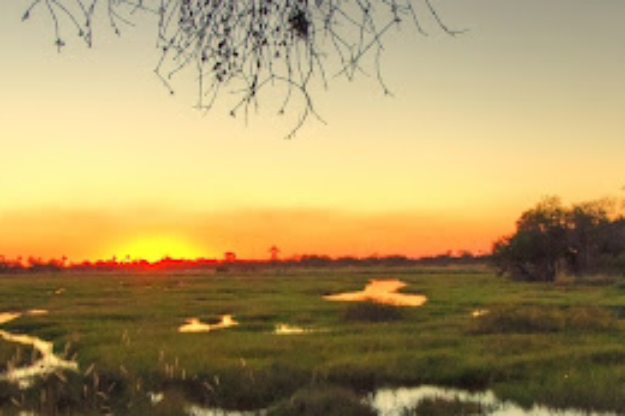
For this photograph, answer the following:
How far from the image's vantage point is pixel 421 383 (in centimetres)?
2505

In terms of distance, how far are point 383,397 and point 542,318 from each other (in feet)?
53.7

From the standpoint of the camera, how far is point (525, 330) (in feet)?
116

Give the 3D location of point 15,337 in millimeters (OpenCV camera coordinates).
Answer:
(-13489, 6180, 41195)

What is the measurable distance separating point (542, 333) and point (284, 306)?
25255mm

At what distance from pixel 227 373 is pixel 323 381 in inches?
108

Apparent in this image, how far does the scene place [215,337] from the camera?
35.8 metres

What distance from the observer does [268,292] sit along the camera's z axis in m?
78.9

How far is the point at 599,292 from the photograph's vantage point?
63.2 metres

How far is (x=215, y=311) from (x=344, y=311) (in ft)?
32.2

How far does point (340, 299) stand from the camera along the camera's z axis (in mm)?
66167

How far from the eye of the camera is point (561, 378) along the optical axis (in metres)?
22.8

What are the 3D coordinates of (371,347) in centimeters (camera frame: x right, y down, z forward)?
(216, 515, 3084)

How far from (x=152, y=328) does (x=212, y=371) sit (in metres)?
17.1

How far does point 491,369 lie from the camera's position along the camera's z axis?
25.3 m

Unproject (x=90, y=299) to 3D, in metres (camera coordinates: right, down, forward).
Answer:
(-17.69, 7.70, 71.80)

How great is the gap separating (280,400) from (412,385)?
4.78 m

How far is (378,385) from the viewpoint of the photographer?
24602 mm
